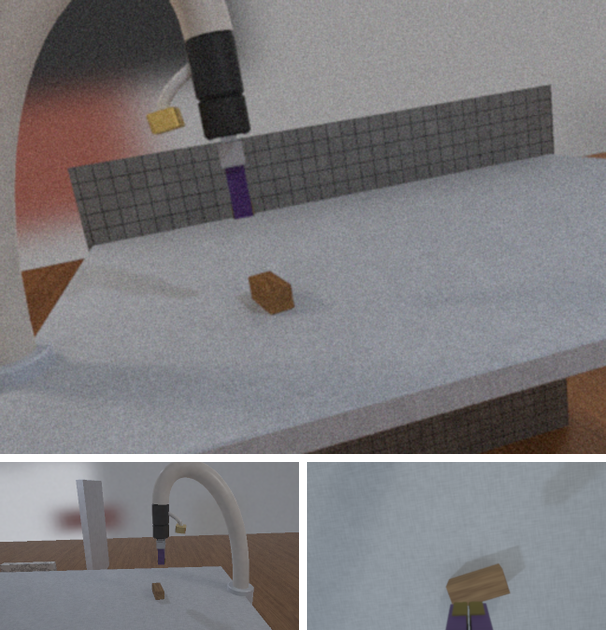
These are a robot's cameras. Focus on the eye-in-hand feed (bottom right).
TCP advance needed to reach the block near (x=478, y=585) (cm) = 8.7
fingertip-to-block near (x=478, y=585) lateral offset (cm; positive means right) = 1.4
